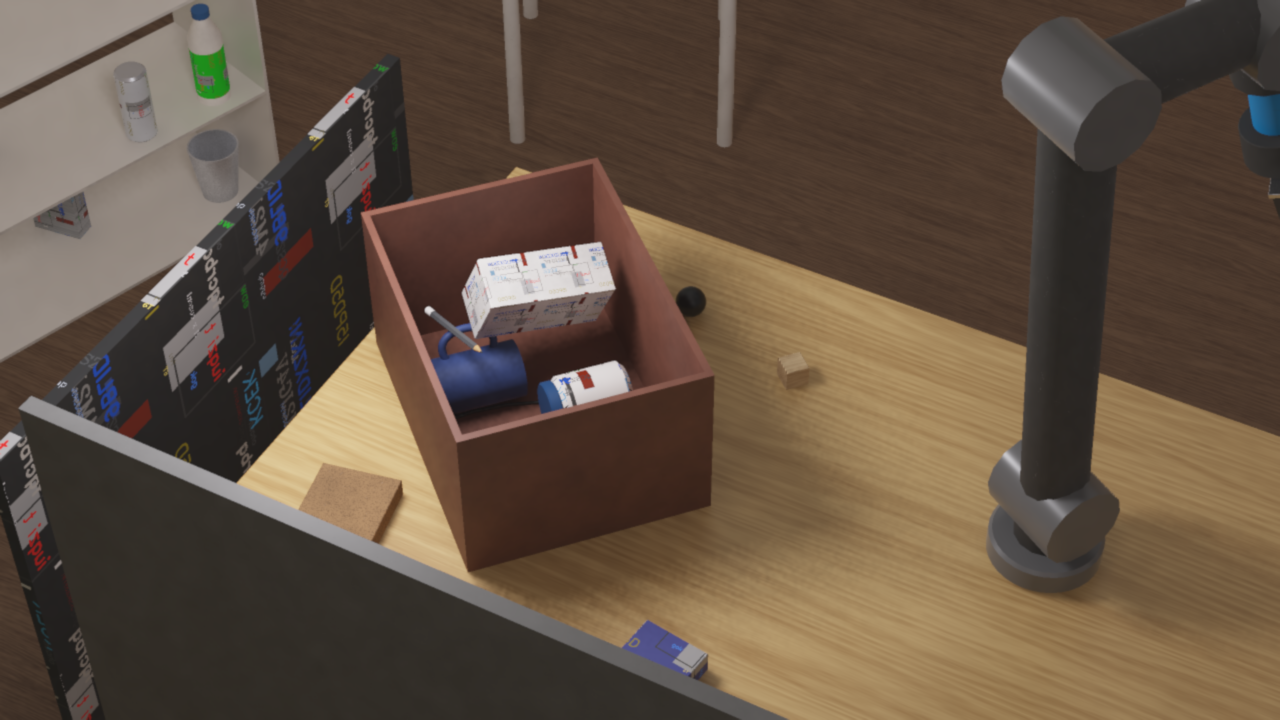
<question>Depth to the block at (793, 370), please. [cm] No need to be exact.</question>
<answer>283</answer>
<question>How distant is the box at (538, 290) from the ball at (691, 301) (cm)? No need to be exact.</question>
<answer>27</answer>
<question>Camera distance of the pencil at (452, 330) (cm)? No need to be exact.</question>
<answer>277</answer>
<question>Of the ball at (691, 301) and the surface at (1114, 311), is the latter farther from the camera?</question>
<answer>Yes.</answer>
<question>Please identify which of the box at (538, 290) and the surface at (493, 167) is nearest the camera.</question>
<answer>box at (538, 290)</answer>
<question>From the camera, how far is the surface at (1052, 217) (cm)? No need to be exact.</question>
<answer>223</answer>
<question>Is the surface at (784, 243) nearer than 900 centimeters to the camera or not?</question>
<answer>Yes.</answer>
